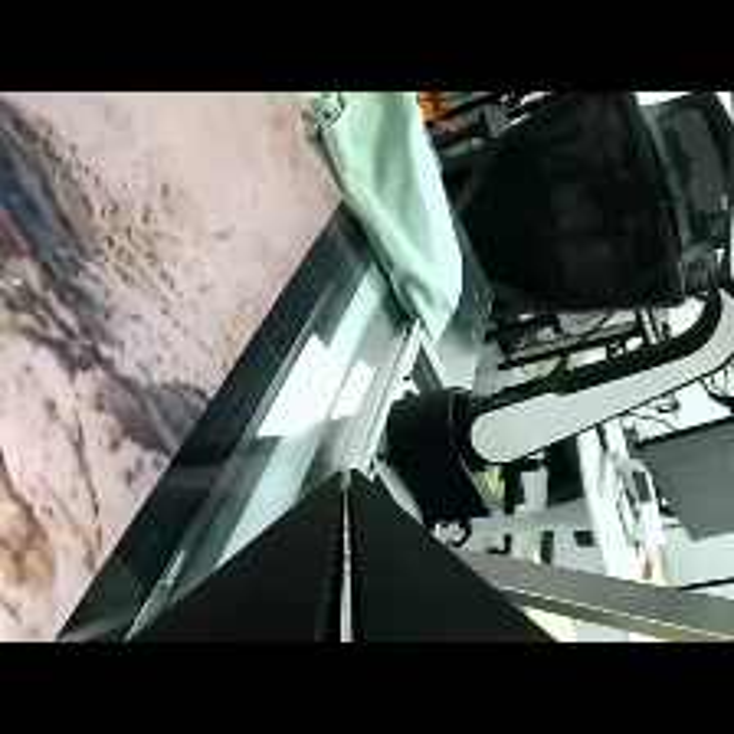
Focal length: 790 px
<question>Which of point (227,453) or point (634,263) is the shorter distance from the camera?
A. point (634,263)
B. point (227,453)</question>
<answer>B</answer>
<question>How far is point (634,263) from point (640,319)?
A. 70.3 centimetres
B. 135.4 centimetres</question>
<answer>B</answer>
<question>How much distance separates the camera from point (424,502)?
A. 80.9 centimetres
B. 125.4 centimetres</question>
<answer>A</answer>
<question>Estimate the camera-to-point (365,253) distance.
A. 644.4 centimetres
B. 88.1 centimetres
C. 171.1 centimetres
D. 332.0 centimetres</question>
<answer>B</answer>
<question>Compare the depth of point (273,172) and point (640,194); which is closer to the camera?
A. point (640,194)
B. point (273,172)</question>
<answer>B</answer>
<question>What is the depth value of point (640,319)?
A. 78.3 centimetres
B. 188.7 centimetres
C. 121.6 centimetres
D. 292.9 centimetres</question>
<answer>D</answer>
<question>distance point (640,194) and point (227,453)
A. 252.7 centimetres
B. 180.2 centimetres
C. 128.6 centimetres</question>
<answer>C</answer>
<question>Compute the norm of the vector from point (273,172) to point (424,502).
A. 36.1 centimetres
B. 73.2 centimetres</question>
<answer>A</answer>
